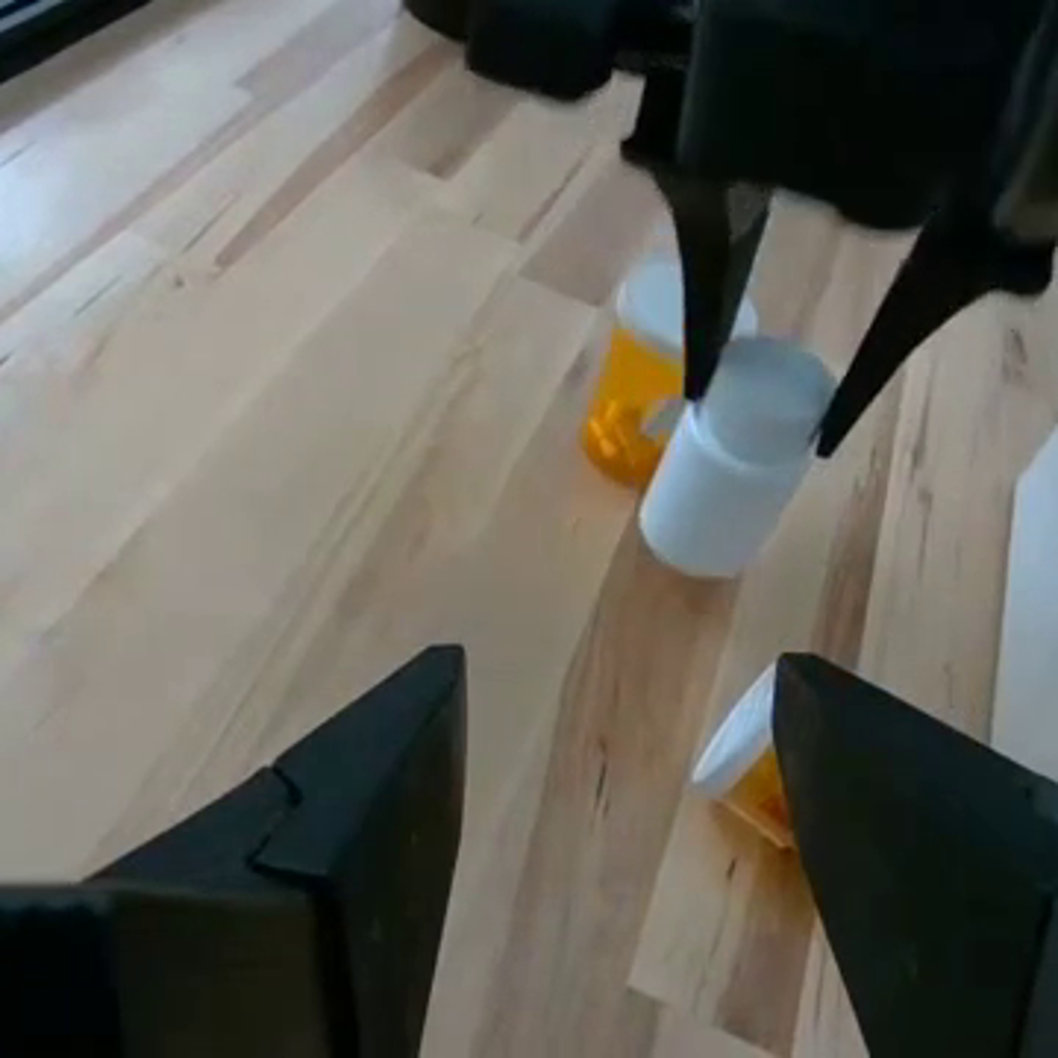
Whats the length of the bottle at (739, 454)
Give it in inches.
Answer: 2.9 inches.
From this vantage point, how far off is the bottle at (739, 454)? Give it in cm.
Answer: 26.5 centimetres.
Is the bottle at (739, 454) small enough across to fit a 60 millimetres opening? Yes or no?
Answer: Yes.
